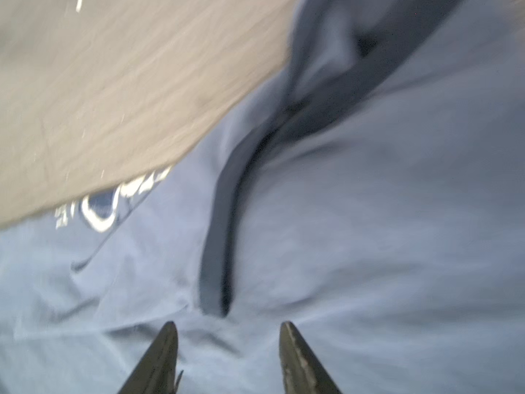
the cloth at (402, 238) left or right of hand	Right.
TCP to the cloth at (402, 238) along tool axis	6 centimetres.
